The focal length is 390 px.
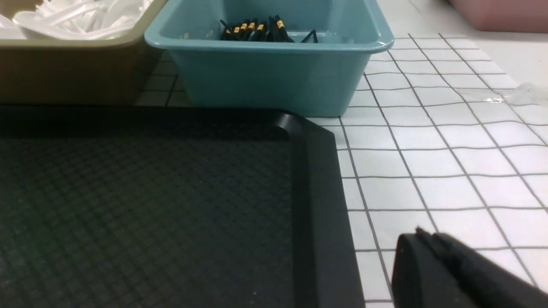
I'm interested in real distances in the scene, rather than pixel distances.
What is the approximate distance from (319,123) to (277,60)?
0.278 feet

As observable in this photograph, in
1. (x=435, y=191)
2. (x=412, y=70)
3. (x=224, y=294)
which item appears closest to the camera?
(x=224, y=294)

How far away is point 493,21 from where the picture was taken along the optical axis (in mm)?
606

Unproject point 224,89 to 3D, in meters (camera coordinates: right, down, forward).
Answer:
(-0.057, -0.071, 0.384)

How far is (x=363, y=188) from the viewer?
0.325m

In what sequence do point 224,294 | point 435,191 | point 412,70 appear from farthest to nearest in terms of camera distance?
point 412,70 > point 435,191 > point 224,294

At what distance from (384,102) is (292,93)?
0.387 ft

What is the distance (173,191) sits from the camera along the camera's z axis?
0.315 metres

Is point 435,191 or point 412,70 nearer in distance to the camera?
point 435,191

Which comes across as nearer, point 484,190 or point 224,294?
point 224,294

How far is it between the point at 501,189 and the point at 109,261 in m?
0.308

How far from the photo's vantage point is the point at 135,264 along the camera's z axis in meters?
0.259

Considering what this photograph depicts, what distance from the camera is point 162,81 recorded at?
470 millimetres

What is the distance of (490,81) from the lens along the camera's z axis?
0.480 meters

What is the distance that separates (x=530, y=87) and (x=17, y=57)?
0.548 metres

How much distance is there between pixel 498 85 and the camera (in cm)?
47.4

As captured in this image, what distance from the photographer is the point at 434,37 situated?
0.593 m

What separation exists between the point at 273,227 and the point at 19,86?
291 millimetres

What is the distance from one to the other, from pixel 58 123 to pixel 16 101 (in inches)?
2.26

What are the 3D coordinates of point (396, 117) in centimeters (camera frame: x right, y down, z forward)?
(12.1, -4.6, 41.3)

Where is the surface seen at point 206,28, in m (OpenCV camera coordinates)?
(-0.102, -0.179, 0.526)

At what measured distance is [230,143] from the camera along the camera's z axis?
368 millimetres
